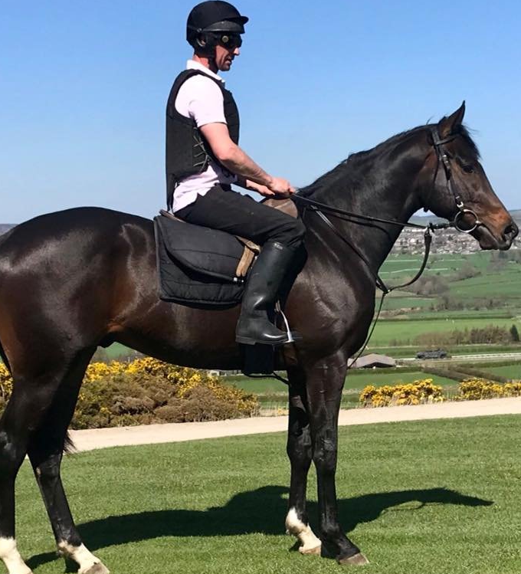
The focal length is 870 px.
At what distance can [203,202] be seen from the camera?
19.1ft

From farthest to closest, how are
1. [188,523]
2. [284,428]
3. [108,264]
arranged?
[284,428] > [188,523] > [108,264]

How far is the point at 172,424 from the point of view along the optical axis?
14.9 m

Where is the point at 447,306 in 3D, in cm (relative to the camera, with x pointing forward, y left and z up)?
(2268, -485, -50)

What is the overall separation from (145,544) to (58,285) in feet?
7.24

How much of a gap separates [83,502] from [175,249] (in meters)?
3.61

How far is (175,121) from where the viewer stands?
583cm

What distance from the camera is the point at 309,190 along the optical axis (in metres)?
6.72

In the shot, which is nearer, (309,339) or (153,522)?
(309,339)

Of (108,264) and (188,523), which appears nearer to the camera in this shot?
(108,264)

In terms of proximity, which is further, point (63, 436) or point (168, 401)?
point (168, 401)

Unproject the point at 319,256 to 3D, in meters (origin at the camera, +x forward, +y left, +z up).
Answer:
(6.24, -0.43, 0.22)

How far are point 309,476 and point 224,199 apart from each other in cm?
440

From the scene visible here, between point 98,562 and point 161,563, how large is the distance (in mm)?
441

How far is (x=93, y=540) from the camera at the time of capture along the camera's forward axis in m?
6.74

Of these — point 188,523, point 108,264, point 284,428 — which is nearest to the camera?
point 108,264

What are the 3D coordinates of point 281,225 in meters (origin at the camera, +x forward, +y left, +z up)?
(5.77, -0.14, 0.41)

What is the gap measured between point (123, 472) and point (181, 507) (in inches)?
79.4

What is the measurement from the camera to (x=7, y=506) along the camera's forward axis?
561 cm

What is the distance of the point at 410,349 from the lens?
23.1m

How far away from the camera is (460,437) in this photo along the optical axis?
37.7 feet

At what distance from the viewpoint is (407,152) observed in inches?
263

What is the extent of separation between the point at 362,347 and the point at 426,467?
373 cm
